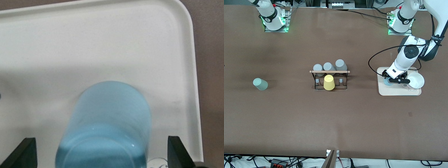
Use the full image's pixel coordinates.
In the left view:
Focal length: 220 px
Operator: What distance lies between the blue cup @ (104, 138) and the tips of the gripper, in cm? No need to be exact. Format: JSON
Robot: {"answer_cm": 4}
